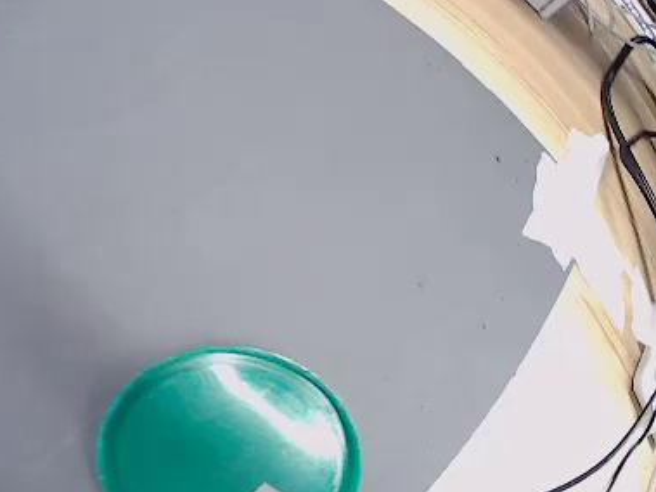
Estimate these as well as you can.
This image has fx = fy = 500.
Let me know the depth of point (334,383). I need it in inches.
It's roughly 6.1 inches from the lens.
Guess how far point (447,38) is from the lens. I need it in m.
Around 0.193 meters.
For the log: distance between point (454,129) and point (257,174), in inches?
roughly 3.2 inches
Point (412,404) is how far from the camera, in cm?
About 16.0 centimeters from the camera.
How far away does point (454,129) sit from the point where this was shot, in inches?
Roughly 7.2 inches.
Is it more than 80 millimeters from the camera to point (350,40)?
yes
